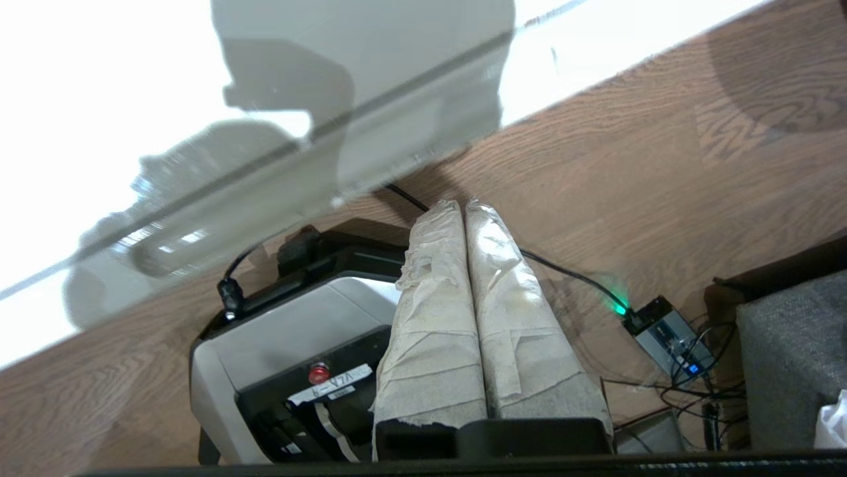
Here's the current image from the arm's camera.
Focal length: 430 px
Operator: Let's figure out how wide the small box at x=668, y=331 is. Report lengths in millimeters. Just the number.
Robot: 102
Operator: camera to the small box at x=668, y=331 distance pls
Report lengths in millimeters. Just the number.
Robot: 866
